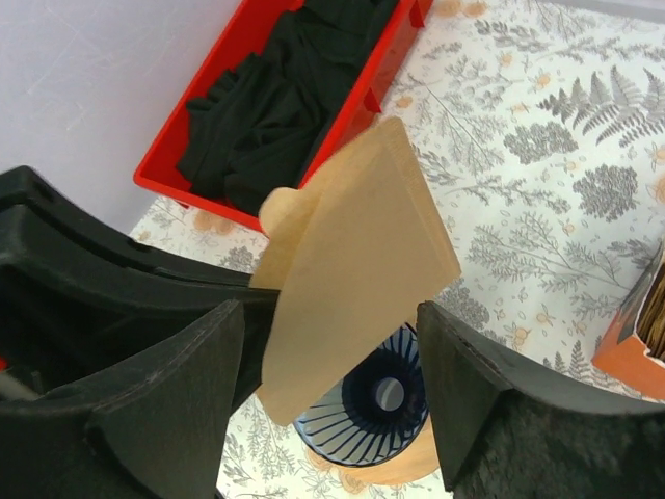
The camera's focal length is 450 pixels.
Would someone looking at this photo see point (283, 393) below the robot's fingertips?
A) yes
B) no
A

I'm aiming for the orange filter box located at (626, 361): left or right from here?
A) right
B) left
A

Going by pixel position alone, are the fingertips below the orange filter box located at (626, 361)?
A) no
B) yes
A

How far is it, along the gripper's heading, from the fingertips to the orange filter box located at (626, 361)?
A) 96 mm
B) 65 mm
B

